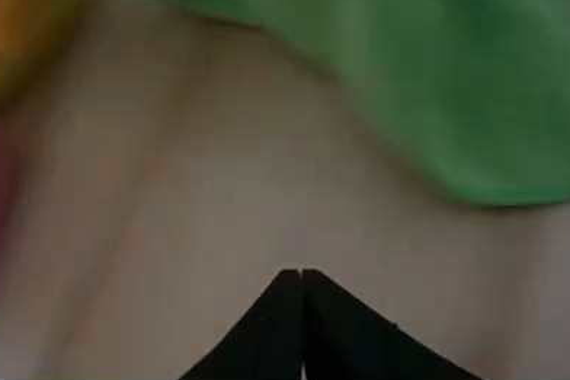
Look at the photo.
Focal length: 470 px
Do the fingers need to come up or go down in the wrist cam's view to aim at the green towel at pixel <451, 66>?
Up

From the tips of the fingers, how far forward along the approach axis is the green towel at pixel <451, 66> in cm? Roughly is fine.
4 cm

Where does the green towel at pixel <451, 66> sit, left or right, with respect to the gripper?
Right

